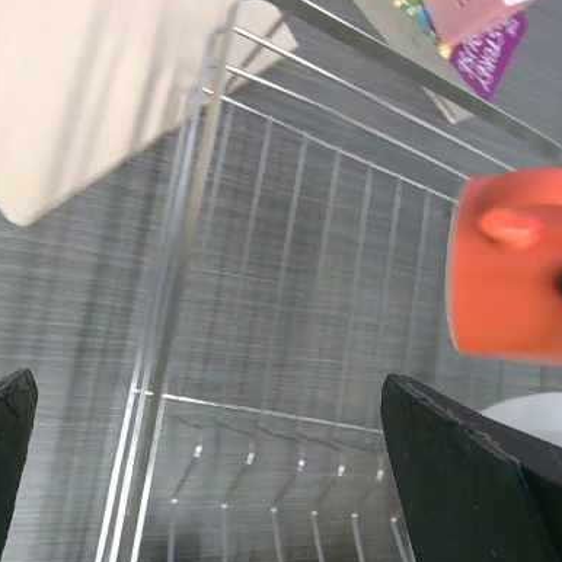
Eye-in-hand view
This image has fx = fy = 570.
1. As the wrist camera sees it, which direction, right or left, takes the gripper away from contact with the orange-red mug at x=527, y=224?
Left
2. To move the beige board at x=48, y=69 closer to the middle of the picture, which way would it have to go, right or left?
Right
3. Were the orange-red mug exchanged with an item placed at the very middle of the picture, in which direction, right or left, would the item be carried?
Right
